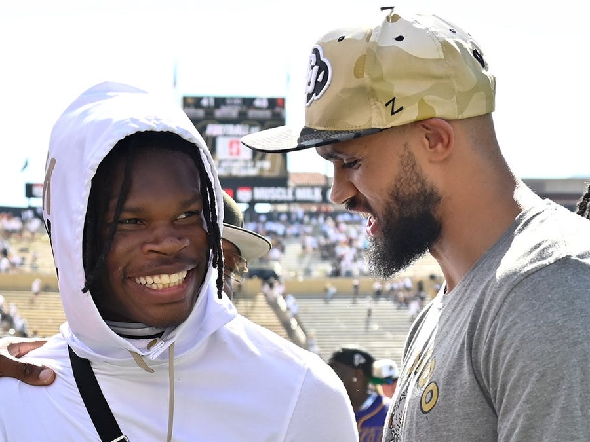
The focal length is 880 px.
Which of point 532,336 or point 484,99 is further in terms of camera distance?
point 484,99

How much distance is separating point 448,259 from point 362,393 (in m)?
4.17

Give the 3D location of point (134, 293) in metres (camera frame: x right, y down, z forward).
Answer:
(-0.41, 0.18, 2.21)

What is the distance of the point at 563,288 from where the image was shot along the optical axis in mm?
1689

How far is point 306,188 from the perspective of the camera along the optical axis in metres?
35.4

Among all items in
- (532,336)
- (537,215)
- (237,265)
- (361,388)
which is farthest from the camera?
(361,388)

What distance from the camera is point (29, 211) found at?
3799cm

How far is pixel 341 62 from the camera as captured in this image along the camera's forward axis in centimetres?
216

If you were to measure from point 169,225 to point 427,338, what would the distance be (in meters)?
0.72

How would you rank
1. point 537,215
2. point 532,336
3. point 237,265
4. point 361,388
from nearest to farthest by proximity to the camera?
1. point 532,336
2. point 537,215
3. point 237,265
4. point 361,388

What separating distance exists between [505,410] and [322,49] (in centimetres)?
101

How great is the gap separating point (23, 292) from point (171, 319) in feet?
102

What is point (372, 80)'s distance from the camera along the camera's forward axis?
2.12 meters

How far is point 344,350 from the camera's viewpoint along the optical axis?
6.47 meters

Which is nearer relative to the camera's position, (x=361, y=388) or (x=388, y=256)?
(x=388, y=256)

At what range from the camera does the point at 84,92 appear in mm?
2505

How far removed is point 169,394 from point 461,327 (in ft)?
2.57

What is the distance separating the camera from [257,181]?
34076 mm

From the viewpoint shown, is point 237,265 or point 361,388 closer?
point 237,265

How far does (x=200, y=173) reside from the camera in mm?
2332

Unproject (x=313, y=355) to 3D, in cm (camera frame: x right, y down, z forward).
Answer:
(5, 37, 244)

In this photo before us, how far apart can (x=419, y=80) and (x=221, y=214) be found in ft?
2.05

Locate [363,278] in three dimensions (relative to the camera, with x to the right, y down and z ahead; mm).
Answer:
(2726, 2297, 34889)
